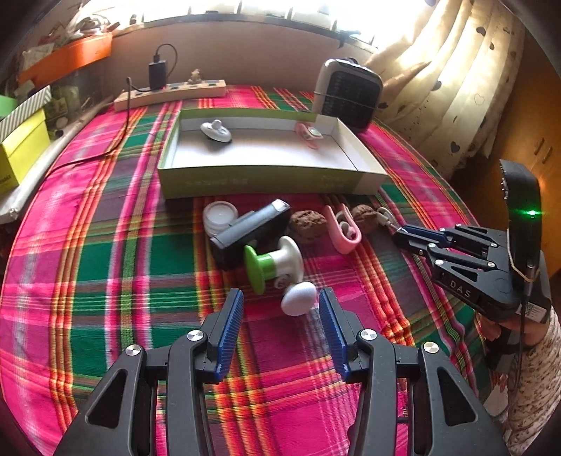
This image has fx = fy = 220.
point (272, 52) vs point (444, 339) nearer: Point (444, 339).
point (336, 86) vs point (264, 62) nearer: Point (336, 86).
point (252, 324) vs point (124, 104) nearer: Point (252, 324).
